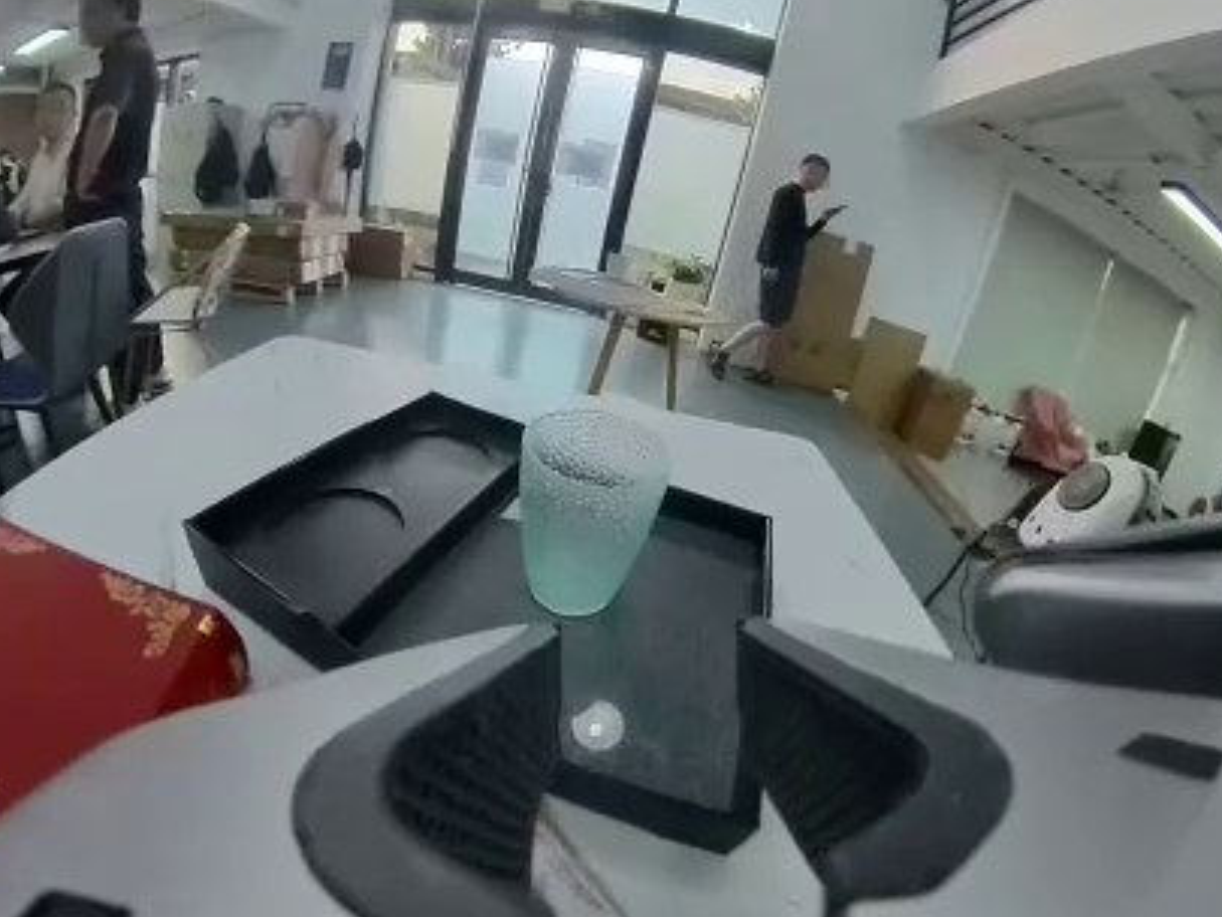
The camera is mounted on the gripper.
length (the cup located at (592,466)) = 11.1 centimeters.
required jaw opening for the cup located at (592,466) = 6.7 centimeters.
depth reading for the cup located at (592,466) = 22.4 centimeters.
